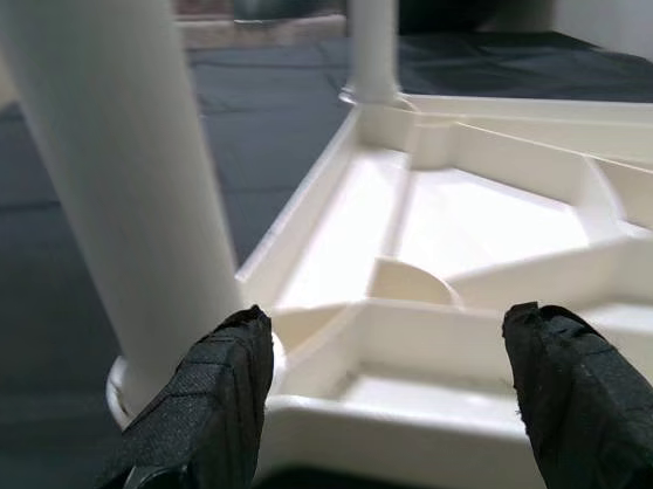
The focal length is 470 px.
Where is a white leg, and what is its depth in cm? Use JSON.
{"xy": [74, 61], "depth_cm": 10.2}
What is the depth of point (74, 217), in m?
0.123
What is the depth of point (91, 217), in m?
0.121
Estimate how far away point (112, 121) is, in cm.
11.0
